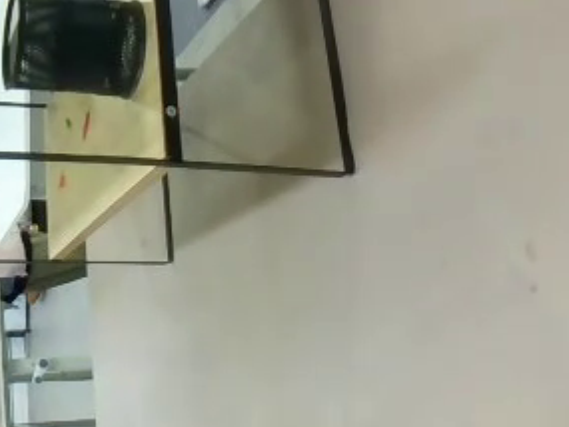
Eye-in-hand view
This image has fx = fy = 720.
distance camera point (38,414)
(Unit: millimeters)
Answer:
About 2940mm
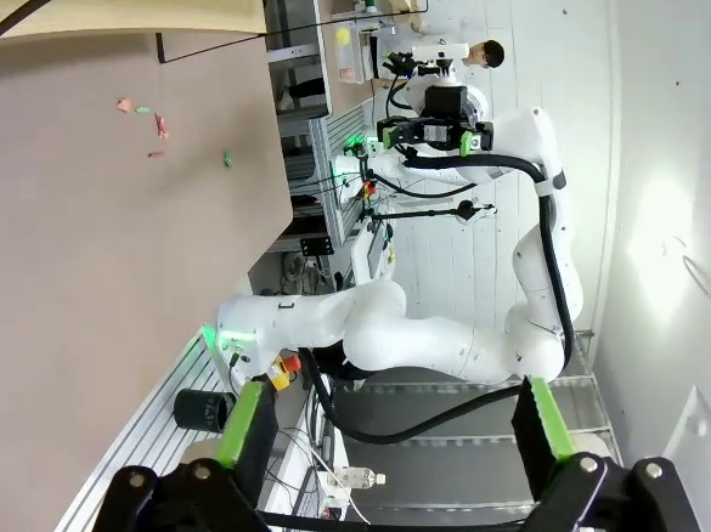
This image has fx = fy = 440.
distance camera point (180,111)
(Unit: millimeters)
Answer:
About 577mm
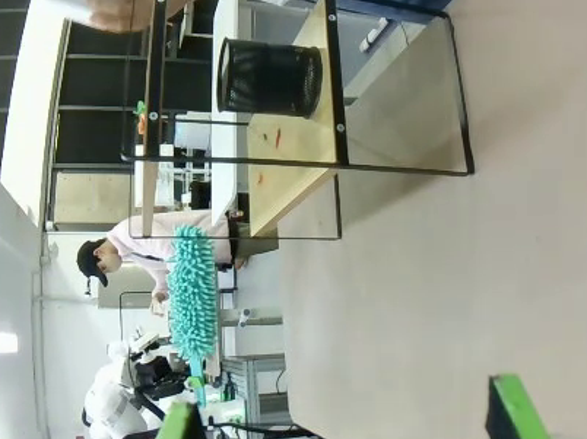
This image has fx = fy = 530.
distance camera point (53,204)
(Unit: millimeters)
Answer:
About 5702mm
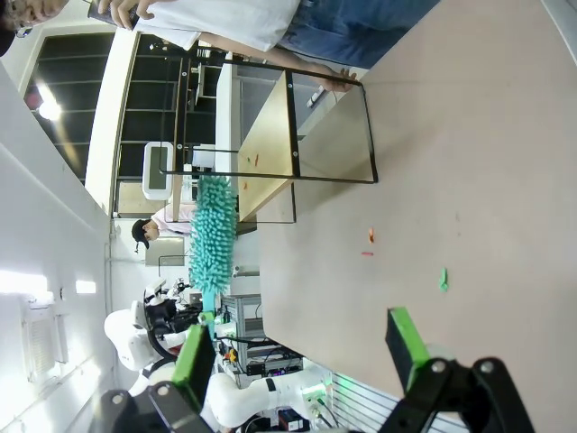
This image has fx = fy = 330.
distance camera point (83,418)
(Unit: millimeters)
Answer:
About 2844mm
